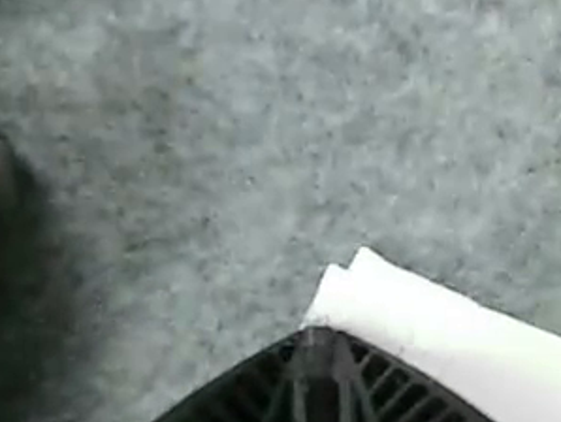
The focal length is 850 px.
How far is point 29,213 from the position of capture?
12.4cm

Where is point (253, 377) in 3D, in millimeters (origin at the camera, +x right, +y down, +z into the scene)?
(-3, 22, 112)

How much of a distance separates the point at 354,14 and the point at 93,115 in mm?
39

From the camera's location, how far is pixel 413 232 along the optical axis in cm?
12.3

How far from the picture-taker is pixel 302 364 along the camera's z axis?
11.4 centimetres

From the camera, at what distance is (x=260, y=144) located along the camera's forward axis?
122 millimetres

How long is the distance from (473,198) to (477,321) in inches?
0.70

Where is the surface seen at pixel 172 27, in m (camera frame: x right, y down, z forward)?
(-0.015, -0.025, 0.120)

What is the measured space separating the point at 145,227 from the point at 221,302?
1.5 cm

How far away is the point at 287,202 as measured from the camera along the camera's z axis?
12.3 centimetres

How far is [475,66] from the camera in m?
0.120

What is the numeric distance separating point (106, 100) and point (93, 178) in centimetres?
1.1

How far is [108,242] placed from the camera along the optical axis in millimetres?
124

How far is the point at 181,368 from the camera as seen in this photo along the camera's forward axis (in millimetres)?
126

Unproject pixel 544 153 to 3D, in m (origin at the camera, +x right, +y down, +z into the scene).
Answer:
(0.038, -0.008, 0.121)

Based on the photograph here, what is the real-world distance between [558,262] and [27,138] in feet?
0.254

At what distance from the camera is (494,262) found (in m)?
0.123

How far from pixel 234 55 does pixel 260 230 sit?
0.082 feet
